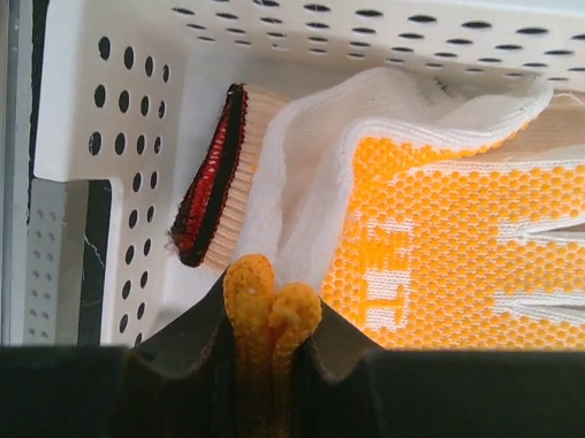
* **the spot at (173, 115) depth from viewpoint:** 0.194 meters
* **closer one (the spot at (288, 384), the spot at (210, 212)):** the spot at (288, 384)
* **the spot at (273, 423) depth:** 0.097 meters
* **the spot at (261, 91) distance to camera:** 0.193 meters
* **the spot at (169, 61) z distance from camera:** 0.182 meters
